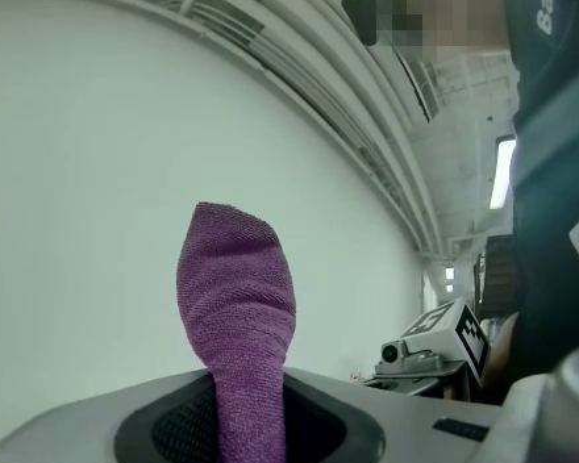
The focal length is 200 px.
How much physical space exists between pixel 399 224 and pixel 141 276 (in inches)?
121.58

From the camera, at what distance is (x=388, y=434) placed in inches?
1.58

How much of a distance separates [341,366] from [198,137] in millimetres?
1592

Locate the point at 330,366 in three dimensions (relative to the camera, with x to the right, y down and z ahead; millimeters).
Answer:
(305, 847, 1116)

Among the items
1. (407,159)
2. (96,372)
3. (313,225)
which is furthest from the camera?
(407,159)

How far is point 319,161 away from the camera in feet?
4.730

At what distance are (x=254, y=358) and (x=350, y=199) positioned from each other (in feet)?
5.693

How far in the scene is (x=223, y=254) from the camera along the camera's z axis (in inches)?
3.86

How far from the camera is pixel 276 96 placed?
50.03 inches

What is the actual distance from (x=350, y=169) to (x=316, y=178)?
651 millimetres

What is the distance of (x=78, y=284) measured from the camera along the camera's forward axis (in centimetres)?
34.9

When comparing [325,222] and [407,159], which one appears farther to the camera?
[407,159]

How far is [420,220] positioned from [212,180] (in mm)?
2716

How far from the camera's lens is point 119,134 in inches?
20.86

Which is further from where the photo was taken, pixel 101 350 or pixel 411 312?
pixel 411 312

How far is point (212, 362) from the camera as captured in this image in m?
0.071

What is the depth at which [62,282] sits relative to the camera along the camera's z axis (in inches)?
12.44

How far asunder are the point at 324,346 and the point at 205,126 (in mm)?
1328

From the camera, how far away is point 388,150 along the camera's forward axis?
1.651 m

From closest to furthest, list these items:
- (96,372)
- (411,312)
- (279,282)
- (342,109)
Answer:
(279,282)
(96,372)
(342,109)
(411,312)

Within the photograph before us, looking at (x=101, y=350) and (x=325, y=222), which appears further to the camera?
(x=325, y=222)

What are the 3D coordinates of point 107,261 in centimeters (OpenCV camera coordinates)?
(-53.0, 6.6, 43.0)

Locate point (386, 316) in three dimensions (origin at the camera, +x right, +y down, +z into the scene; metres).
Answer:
(1.060, 0.850, 1.965)
